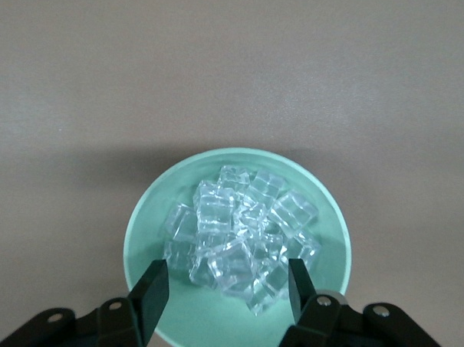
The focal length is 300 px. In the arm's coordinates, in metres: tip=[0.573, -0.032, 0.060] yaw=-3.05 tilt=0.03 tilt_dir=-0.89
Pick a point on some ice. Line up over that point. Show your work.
Ice: pixel (238, 243)
Spot straight below the gripper: (231, 246)
Gap right in the image ≈ 0.004 m
Gap up in the image ≈ 0.002 m
Image right, in the arm's axes = (cos(yaw), sin(yaw)) = (cos(-3.05), sin(-3.05)) = (-0.996, -0.091)
Image up, in the arm's axes = (-sin(yaw), cos(yaw)) = (0.091, -0.996)
Move = gap right * image right + gap up * image up = 0.004 * (-0.996, -0.091) + 0.002 * (0.091, -0.996) = (-0.004, -0.002) m
Target = tip + move = (0.573, -0.032) + (-0.004, -0.002) = (0.569, -0.034) m
Length of the move = sqrt((-0.004)^2 + (-0.002)^2) = 0.004 m
Lined up to begin with (within 0.02 m)? 0.004 < 0.02, so yes
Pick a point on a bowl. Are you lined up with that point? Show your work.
Bowl: pixel (153, 209)
Spot straight below the gripper: (231, 246)
Gap right in the image ≈ -0.050 m
Gap up in the image ≈ 0.029 m
Image right, in the arm's axes = (cos(yaw), sin(yaw)) = (cos(-3.05), sin(-3.05)) = (-0.996, -0.091)
Image up, in the arm's axes = (-sin(yaw), cos(yaw)) = (0.091, -0.996)
Move = gap right * image right + gap up * image up = -0.050 * (-0.996, -0.091) + 0.029 * (0.091, -0.996) = (0.052, -0.024) m
Target = tip + move = (0.573, -0.032) + (0.052, -0.024) = (0.625, -0.056) m
Length of the move = sqrt(0.052^2 + (-0.024)^2) = 0.057 m
Lined up (within 0.02 m)? 0.057 >= 0.02, so no
